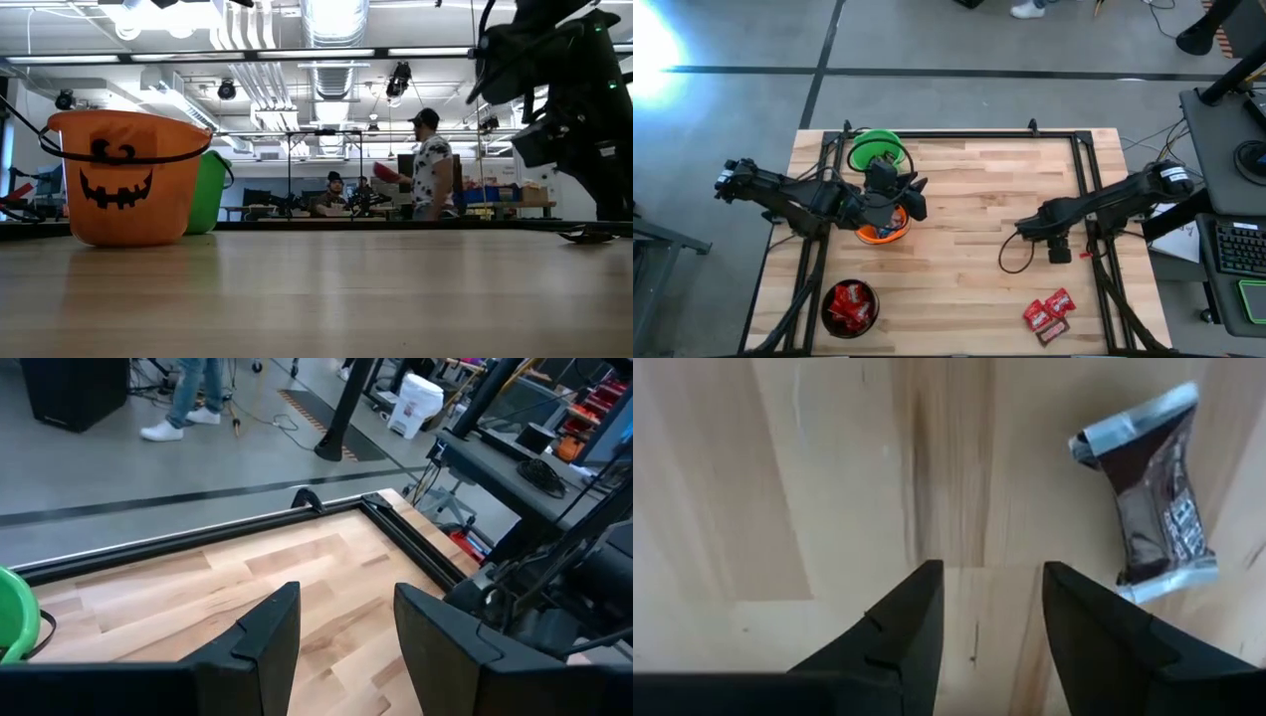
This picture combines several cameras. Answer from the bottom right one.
How far off is the dark brown wrapped candy at (x=1151, y=497) from whoever took this picture (cm)? Format: JSON
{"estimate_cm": 10.9}

Tell me the distance from the viewpoint to the surface at (x=702, y=455). In cm, please. Format: JSON
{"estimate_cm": 11.8}

How much is the distance from the dark brown wrapped candy at (x=1151, y=497) to the surface at (x=751, y=451) (cm)? Format: JSON
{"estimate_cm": 10.7}

depth of the surface at (x=702, y=573)
In cm, please. Format: JSON
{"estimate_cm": 14.3}

does the surface at (x=1136, y=545) sit further than 5 cm away from the lens
Format: JSON
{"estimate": true}

